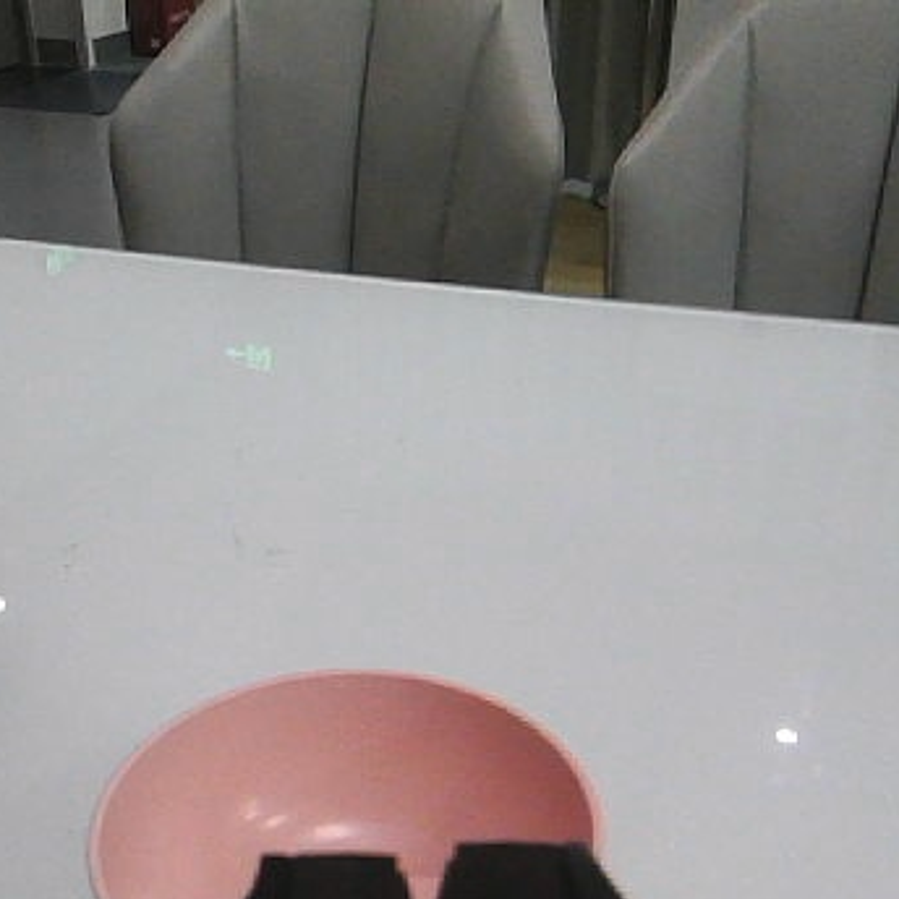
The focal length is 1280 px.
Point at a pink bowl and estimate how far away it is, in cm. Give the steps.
Location: (330, 759)
Edge pixels: (95, 881), (555, 741)
Apparent span = sqrt((555 - 95)**2 + (881 - 741)**2) = 481 px
Real span ~ 14.1 cm
Depth = focal length * real span / apparent span = 1280 * 14.1 / 481 = 37.5 cm
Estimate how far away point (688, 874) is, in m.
0.41
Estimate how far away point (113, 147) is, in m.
1.24
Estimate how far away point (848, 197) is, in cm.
114.2
